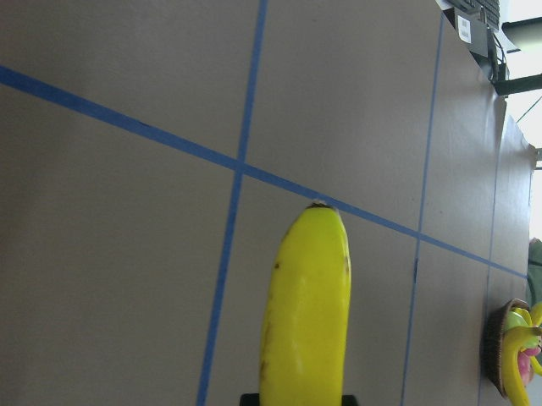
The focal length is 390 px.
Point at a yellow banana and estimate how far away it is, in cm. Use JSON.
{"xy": [306, 320], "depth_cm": 14.5}
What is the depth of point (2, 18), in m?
0.225
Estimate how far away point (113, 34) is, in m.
0.270
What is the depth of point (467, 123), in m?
0.746
